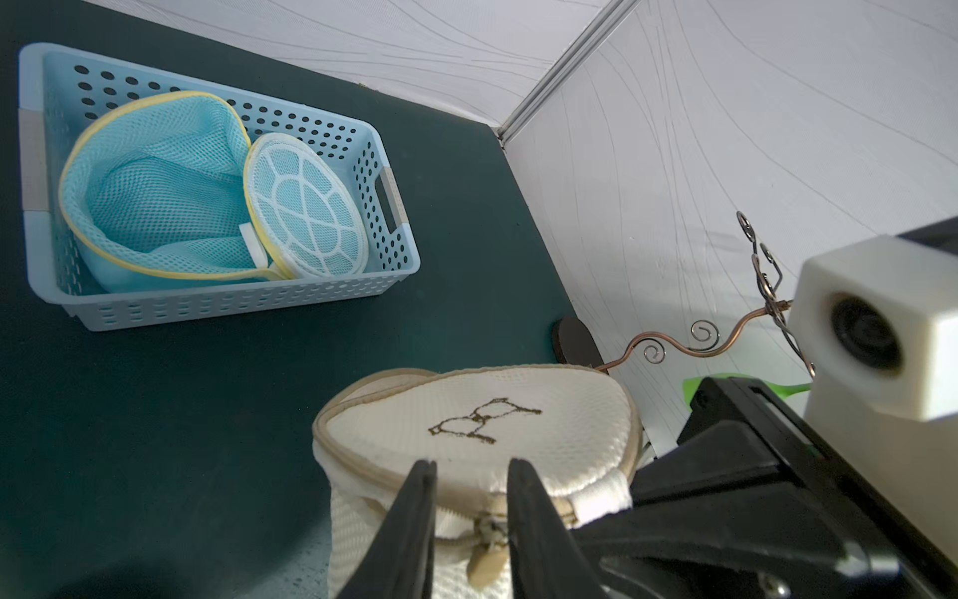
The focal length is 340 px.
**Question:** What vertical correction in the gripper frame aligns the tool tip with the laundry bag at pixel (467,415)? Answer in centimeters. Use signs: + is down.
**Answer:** 2.7

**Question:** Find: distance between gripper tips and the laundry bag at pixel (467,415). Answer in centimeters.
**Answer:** 5.6

